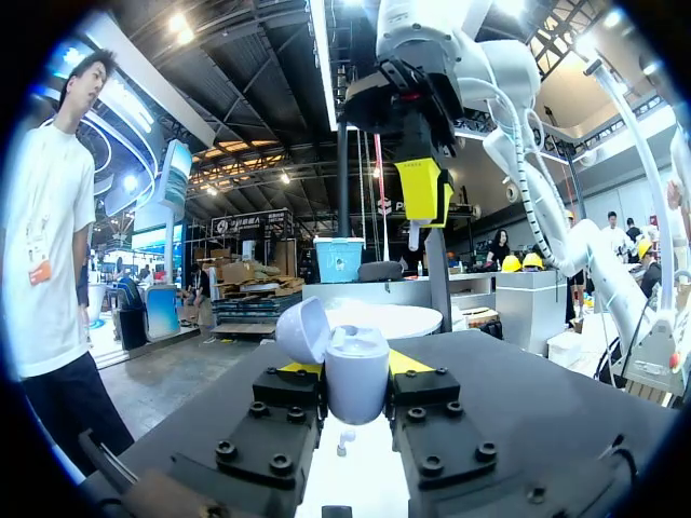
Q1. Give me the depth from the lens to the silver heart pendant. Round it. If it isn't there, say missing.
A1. missing

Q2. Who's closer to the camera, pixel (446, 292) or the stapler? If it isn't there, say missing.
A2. missing

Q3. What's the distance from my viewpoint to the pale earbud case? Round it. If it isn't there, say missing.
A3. It's 0.08 m away.

